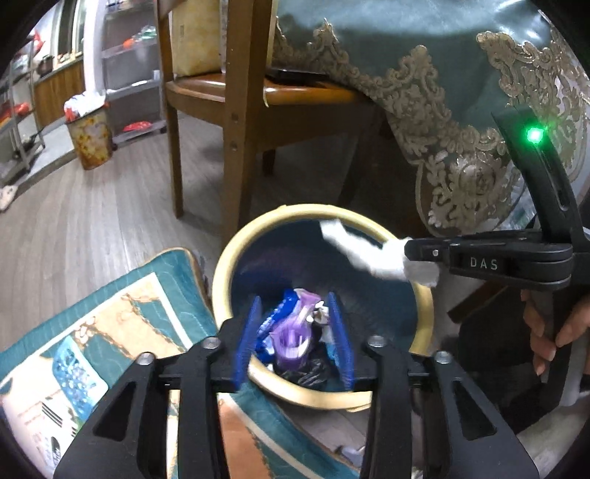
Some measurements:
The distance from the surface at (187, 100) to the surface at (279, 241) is 0.272 m.
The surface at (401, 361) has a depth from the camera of 0.064 m.
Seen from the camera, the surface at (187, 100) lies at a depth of 0.275 m.
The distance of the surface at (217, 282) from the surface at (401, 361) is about 0.195 m.
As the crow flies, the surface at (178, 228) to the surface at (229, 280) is 0.461 m.
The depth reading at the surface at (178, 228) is 0.594 m.
